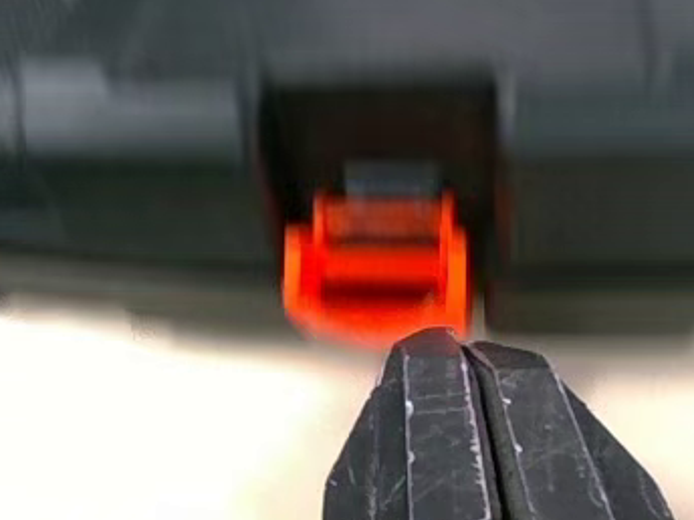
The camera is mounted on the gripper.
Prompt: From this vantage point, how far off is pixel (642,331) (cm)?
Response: Depth: 14.4 centimeters.

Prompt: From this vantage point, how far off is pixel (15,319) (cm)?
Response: Depth: 18.5 centimeters.

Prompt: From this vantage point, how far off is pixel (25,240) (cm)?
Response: Depth: 15.1 centimeters.

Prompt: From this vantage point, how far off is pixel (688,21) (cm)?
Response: Depth: 11.8 centimeters.

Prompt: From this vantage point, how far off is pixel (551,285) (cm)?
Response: Depth: 13.4 centimeters.

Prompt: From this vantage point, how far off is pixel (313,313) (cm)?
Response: Depth: 12.8 centimeters.

